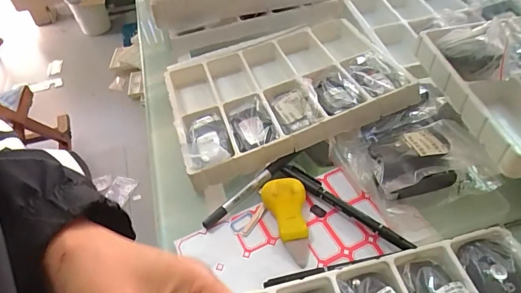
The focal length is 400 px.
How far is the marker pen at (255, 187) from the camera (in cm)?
37.3
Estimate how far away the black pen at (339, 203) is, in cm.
34.5
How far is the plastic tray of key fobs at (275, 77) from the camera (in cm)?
45.1
